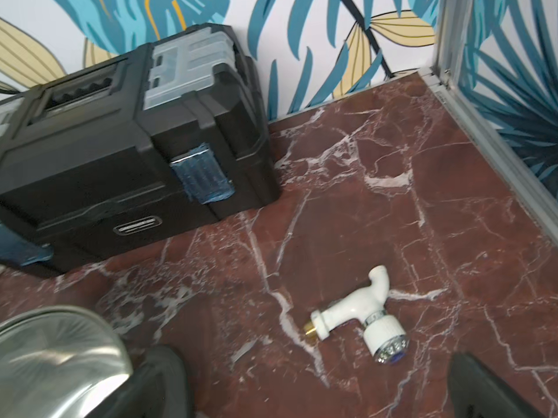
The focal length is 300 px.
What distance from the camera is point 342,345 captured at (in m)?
0.319

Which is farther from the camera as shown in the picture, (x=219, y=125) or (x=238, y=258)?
(x=238, y=258)

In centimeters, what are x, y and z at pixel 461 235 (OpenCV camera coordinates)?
(21.6, 2.9, 33.7)

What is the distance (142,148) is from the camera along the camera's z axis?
322 millimetres

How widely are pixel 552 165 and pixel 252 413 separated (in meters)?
0.453

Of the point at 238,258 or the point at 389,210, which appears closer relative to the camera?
the point at 389,210

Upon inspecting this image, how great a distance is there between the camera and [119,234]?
0.427 meters

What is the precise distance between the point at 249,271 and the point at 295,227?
83 millimetres

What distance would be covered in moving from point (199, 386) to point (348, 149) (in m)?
0.349

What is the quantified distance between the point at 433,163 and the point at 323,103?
0.236m

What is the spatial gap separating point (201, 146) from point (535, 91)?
1.365 feet

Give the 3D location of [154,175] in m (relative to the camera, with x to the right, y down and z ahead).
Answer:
(-0.141, -0.037, 0.357)

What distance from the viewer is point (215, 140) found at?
32.4 cm

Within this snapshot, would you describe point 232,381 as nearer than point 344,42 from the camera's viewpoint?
Yes

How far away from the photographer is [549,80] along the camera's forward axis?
32.0 cm

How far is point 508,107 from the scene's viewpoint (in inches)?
15.83

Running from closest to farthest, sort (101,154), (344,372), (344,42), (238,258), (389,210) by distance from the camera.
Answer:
(344,372) < (101,154) < (389,210) < (238,258) < (344,42)

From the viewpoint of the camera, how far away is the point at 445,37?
1.533 feet

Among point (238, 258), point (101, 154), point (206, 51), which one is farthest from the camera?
point (238, 258)

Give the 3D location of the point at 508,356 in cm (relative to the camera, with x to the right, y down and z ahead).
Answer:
(21.7, 13.0, 26.8)

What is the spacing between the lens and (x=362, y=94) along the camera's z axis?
20.01 inches

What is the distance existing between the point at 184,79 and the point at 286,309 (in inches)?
10.59

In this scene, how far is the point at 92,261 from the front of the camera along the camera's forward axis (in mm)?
474
